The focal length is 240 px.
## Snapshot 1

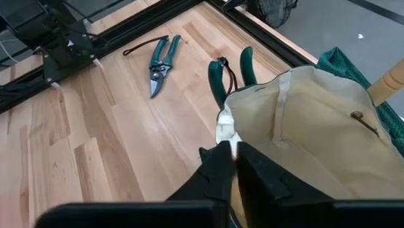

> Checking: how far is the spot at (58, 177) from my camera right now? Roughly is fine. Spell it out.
Forty-two centimetres.
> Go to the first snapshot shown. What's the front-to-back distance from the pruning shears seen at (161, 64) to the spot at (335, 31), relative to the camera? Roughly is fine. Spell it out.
One hundred seven centimetres.
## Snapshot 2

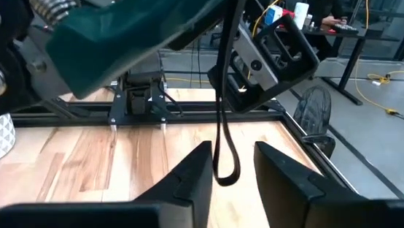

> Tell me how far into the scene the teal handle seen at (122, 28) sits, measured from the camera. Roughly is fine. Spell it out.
Six centimetres.
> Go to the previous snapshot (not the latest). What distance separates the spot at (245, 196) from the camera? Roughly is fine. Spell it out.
Nine centimetres.
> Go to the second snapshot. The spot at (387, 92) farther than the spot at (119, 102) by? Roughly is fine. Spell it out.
Two hundred fifty-seven centimetres.
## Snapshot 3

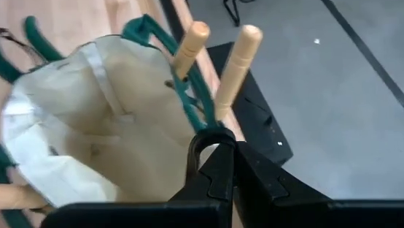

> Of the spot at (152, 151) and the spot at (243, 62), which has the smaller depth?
The spot at (243, 62).
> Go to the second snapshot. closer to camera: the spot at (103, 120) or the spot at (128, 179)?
The spot at (128, 179).
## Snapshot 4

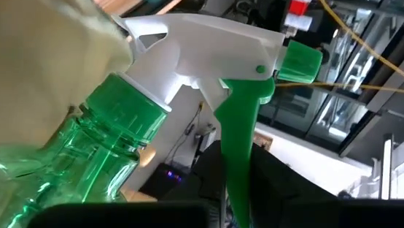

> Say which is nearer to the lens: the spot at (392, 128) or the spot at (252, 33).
The spot at (252, 33).
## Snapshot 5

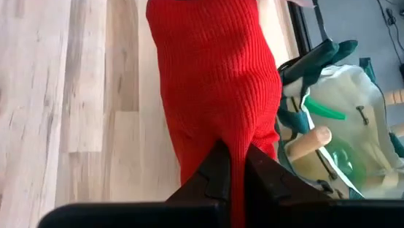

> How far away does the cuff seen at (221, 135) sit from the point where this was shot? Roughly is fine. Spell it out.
Ten centimetres.
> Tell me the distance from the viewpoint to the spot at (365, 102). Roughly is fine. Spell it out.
Thirty-two centimetres.
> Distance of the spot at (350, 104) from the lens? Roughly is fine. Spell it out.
Thirty-three centimetres.
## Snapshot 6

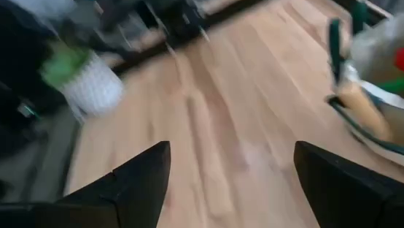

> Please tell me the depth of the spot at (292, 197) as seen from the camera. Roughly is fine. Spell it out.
Thirty-three centimetres.
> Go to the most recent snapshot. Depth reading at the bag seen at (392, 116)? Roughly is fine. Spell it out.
Twenty-one centimetres.
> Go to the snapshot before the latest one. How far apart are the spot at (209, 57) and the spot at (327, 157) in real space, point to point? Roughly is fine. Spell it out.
Twenty-one centimetres.
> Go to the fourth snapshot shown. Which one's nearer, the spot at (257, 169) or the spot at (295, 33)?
The spot at (257, 169).
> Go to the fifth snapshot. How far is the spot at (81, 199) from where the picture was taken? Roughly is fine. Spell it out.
Twenty-seven centimetres.
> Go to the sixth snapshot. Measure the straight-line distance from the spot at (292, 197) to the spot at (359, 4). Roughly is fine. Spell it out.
Twenty-five centimetres.
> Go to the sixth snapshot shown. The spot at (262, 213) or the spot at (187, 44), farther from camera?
The spot at (187, 44).
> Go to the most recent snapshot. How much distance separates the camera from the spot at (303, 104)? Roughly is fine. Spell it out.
Forty-one centimetres.
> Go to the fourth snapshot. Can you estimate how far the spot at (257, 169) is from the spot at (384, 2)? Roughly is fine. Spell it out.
Three hundred seventy-seven centimetres.
